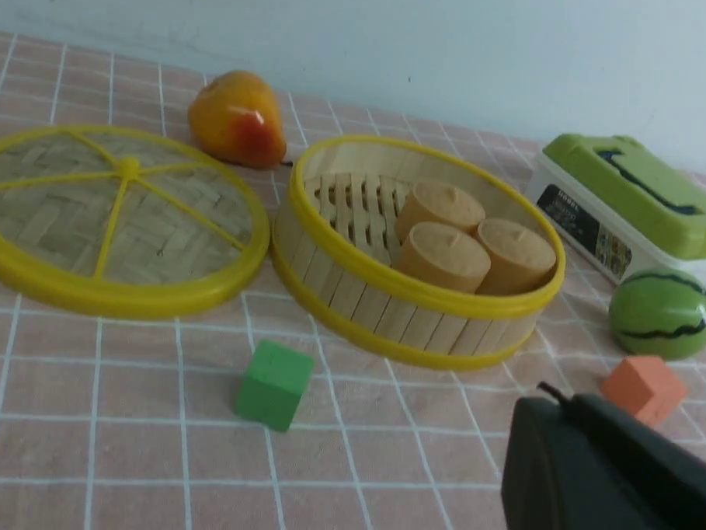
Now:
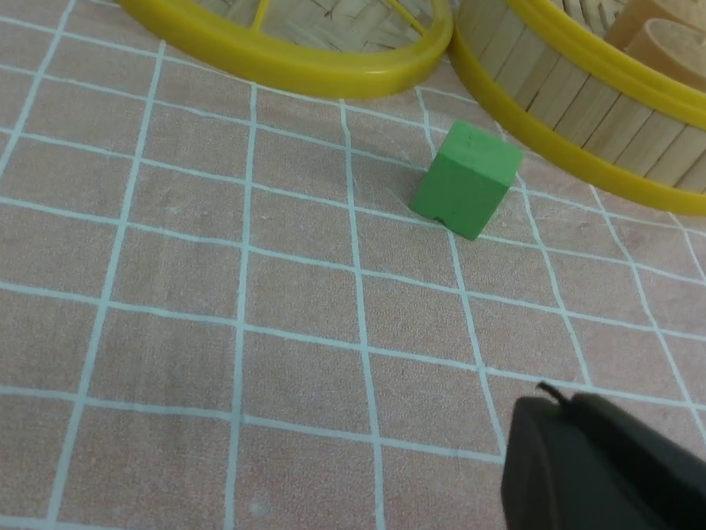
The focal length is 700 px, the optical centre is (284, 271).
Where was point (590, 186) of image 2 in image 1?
[385, 360]
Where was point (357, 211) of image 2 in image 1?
[188, 425]
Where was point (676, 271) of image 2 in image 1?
[453, 427]
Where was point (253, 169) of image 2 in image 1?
[98, 404]
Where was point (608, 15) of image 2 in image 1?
[399, 200]
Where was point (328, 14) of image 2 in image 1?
[159, 252]
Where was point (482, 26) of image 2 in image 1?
[288, 239]
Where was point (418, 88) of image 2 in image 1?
[243, 294]
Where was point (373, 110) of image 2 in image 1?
[203, 324]
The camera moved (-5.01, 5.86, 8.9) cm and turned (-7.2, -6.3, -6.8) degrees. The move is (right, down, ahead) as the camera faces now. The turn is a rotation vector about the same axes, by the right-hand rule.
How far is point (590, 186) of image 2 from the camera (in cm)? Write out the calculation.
Match in image 1: (385, 360)
Lens distortion: small
Without the rotation = (385, 360) rotated by (7.2, 6.3, 6.8) degrees = (458, 289)
Shift in x = 458 − 590 = -132 px
Pixels from centre = 458 − 284 = 174 px
Depth = (focal length × move right − pixels from centre × move ahead) ÷ shift = (700 × (-5.01) − 174 × 8.9) ÷ (-132) = (-3507 − 1548.6) ÷ (-132) = -5055.6 ÷ (-132) = 38.3 cm
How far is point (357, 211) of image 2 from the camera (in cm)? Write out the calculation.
Match in image 1: (188, 425)
Lens distortion: small
Without the rotation = (188, 425) rotated by (7.2, 6.3, 6.8) degrees = (255, 326)
Shift in y = 326 − 211 = 115 px
Pixels from centre = 326 − 271 = 55 px
Depth = (focal length × move down − pixels from centre × move ahead) ÷ shift = (700 × 5.86 − 55 × 8.9) ÷ 115 = (4102 − 489.5) ÷ 115 = 3612.5 ÷ 115 = 31.4 cm
